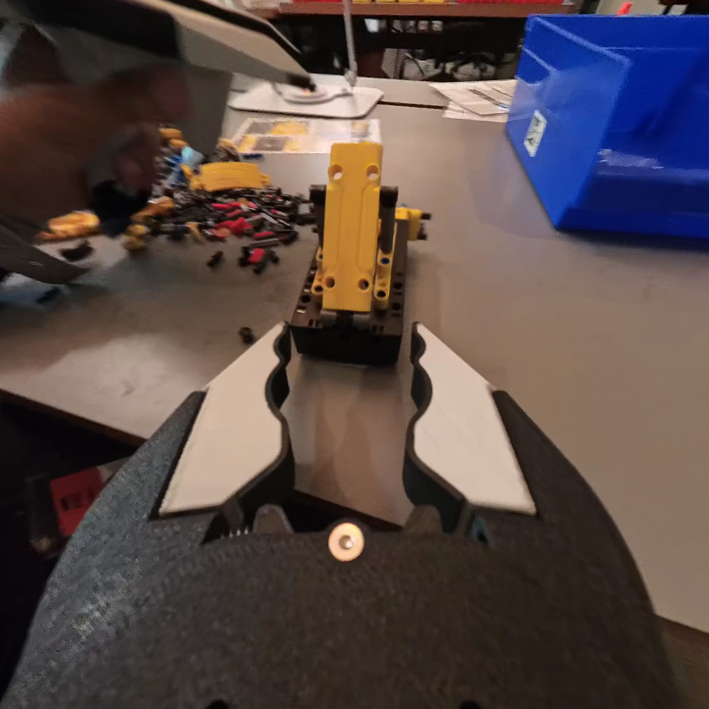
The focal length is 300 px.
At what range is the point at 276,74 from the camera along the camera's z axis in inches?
6.08

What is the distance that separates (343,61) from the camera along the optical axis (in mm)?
2336

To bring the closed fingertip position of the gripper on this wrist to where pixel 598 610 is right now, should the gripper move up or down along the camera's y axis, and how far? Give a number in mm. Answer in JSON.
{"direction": "down", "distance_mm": 55}

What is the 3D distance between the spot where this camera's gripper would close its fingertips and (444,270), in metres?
0.108

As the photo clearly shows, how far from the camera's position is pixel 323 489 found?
12.9 centimetres

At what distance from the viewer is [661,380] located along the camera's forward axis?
0.533ft

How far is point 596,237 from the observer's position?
0.248 meters

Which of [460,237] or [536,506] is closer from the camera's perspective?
[536,506]

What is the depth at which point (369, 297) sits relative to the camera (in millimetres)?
137

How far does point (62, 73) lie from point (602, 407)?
0.314 m

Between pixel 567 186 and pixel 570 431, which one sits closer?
pixel 570 431

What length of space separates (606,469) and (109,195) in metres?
0.316

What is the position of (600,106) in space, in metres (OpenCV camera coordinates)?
(0.160, -0.161, 0.193)

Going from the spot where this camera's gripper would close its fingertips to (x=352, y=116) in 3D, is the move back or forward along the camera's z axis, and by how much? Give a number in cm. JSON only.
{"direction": "forward", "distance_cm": 28.5}

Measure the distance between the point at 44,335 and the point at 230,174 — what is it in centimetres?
20.0

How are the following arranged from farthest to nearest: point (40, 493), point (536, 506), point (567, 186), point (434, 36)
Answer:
point (434, 36)
point (567, 186)
point (40, 493)
point (536, 506)

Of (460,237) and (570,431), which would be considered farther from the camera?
(460,237)

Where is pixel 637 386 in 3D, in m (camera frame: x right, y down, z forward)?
(0.153, 0.017, 0.160)

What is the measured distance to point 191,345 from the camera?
0.178 metres

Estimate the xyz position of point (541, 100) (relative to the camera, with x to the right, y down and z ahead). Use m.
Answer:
(0.182, -0.246, 0.289)

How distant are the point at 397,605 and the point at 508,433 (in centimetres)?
5.1

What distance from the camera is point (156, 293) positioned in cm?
20.6

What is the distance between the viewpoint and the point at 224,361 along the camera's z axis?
0.560ft

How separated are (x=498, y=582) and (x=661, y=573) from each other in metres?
0.120

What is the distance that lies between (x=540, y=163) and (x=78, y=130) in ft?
1.163

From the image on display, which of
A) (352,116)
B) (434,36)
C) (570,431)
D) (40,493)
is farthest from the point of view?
(434,36)

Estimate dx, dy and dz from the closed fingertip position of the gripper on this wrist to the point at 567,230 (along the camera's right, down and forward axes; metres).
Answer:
(0.182, -0.091, 0.101)
